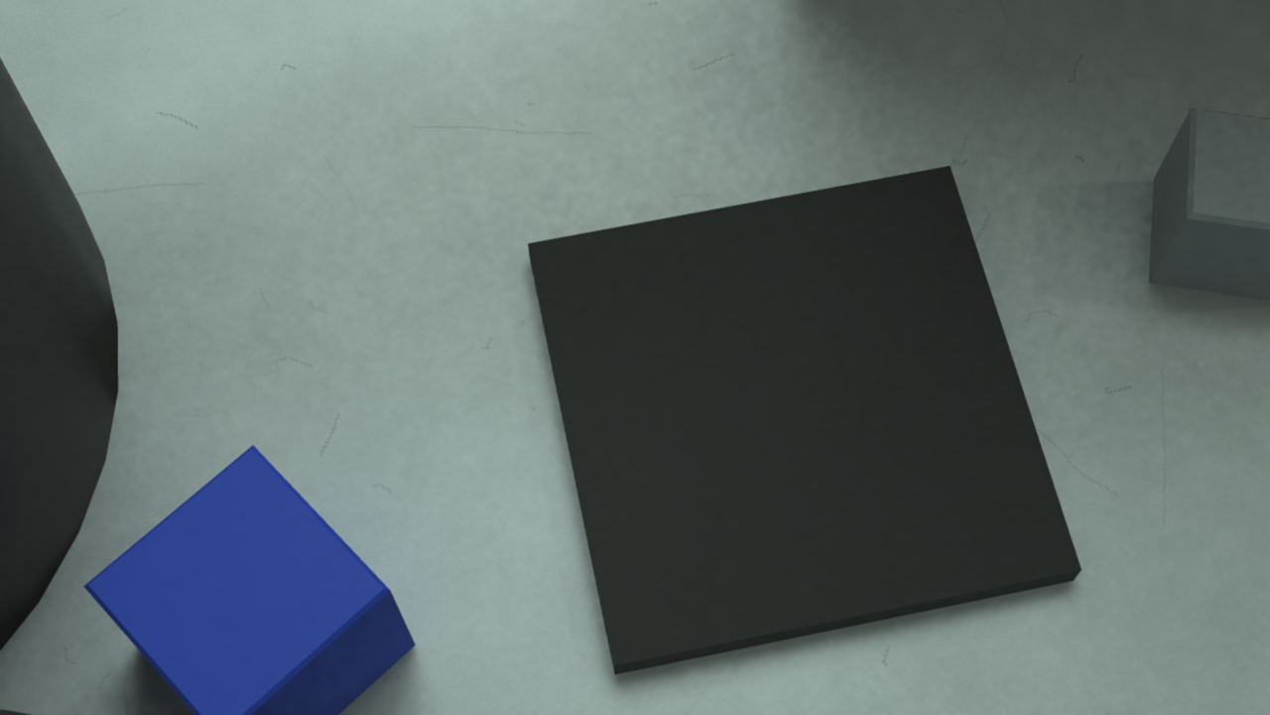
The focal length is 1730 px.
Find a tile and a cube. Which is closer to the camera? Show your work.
Tile: at (794, 419), depth ~ 37.6 cm
Cube: at (254, 601), depth ~ 32.6 cm
Comparison: 32.6 < 37.6
Closer: cube
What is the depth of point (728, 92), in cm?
42.0
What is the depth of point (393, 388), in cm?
38.8
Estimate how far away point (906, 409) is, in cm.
37.7
